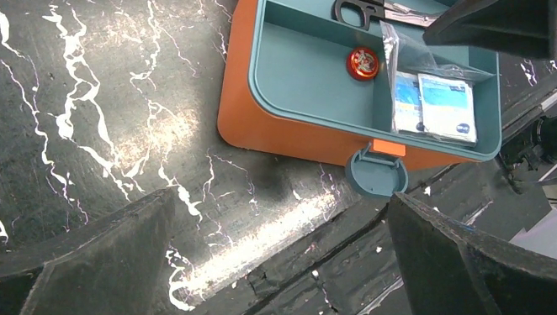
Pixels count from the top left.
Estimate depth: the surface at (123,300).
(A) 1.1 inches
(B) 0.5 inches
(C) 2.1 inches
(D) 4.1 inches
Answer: D
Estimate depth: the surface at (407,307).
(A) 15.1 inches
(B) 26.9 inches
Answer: A
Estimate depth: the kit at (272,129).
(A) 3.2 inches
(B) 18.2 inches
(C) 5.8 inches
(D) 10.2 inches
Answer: D
